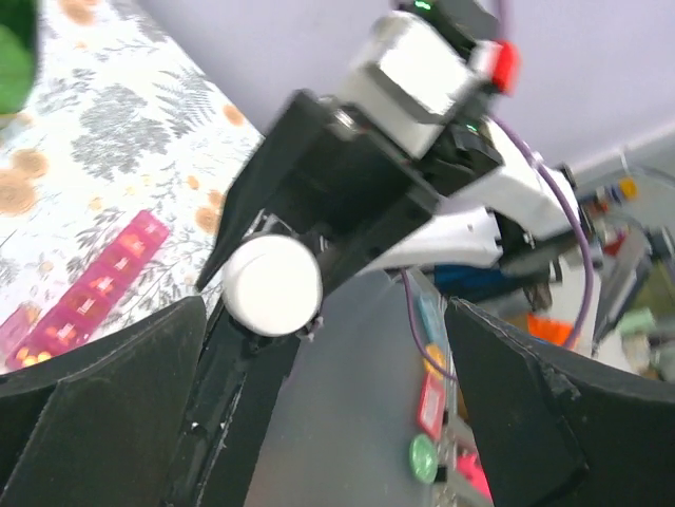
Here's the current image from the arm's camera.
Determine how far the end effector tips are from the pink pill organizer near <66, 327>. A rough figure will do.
12 inches.

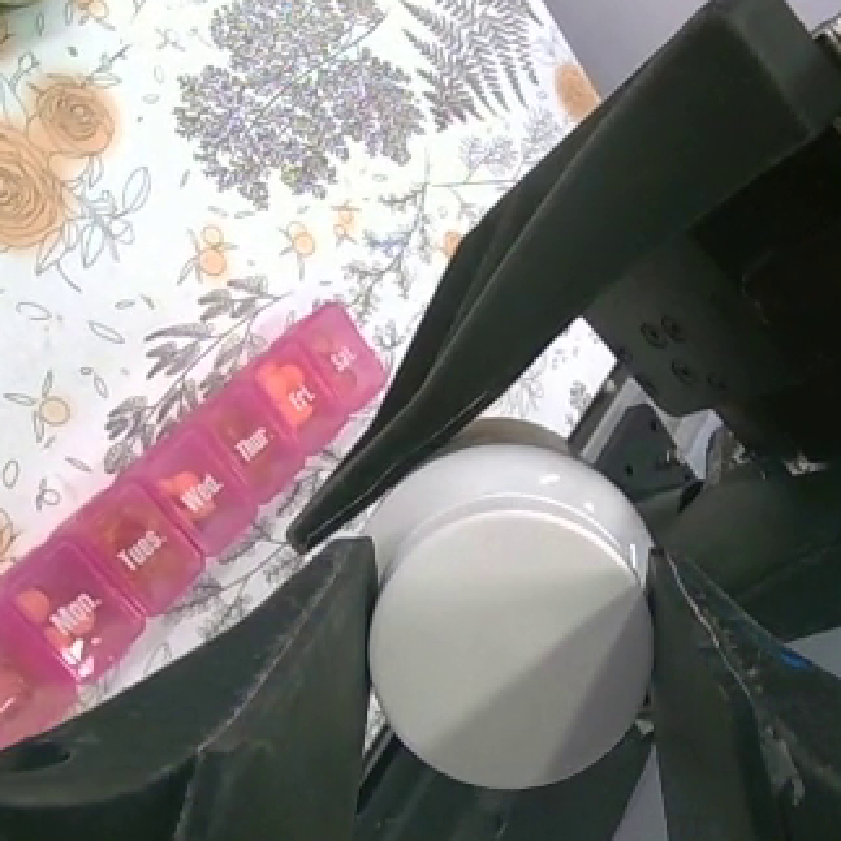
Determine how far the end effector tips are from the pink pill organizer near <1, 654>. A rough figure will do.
8 inches.

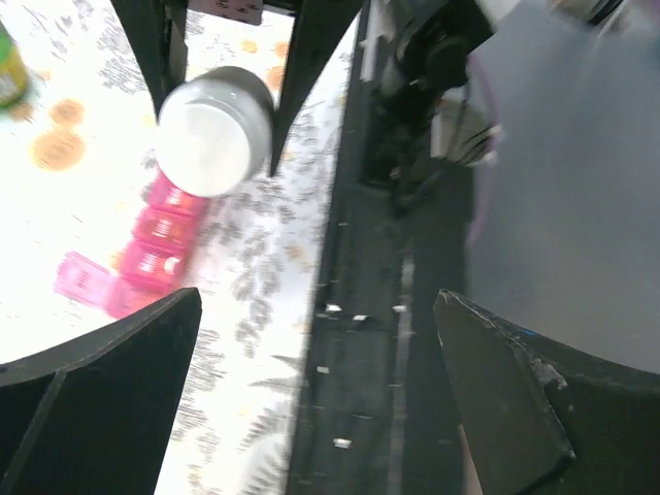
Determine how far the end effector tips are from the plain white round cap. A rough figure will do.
3 inches.

